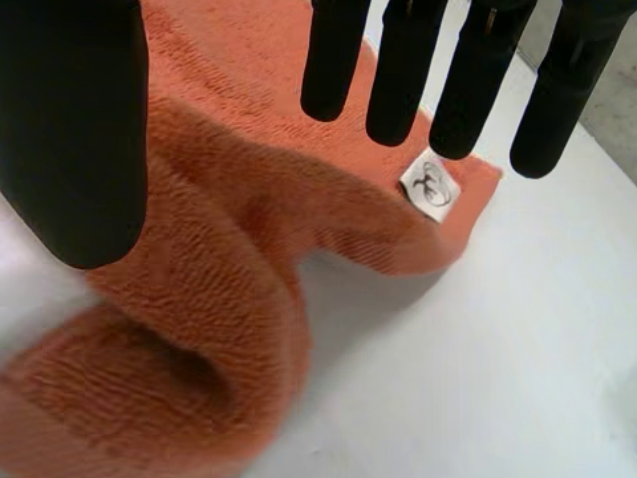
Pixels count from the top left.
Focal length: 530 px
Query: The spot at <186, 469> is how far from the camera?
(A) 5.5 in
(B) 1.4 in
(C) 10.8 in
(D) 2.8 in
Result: (A)
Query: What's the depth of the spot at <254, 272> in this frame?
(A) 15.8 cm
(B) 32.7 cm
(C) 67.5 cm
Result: (A)
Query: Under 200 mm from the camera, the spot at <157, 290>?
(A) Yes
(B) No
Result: (A)
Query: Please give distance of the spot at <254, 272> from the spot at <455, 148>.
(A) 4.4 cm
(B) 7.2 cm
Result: (B)
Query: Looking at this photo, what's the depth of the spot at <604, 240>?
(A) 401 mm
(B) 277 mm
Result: (A)
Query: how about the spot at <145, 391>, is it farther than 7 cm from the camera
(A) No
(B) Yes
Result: (B)
